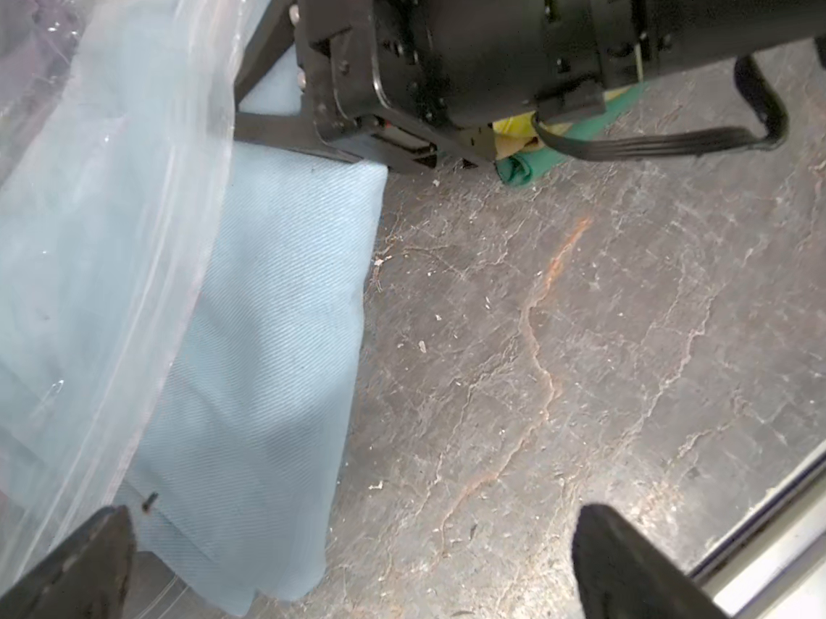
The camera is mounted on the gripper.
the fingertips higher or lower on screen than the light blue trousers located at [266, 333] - lower
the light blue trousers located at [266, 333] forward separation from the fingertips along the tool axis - 8.9 cm
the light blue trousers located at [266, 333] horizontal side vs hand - left
